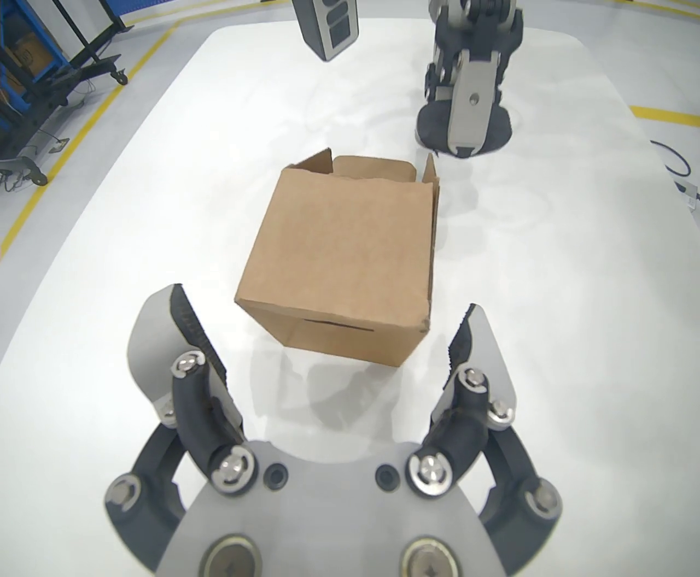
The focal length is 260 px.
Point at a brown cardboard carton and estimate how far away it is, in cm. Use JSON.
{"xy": [339, 271], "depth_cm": 11.2}
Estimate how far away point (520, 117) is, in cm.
26.8
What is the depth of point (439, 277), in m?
0.195
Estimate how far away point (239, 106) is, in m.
0.310
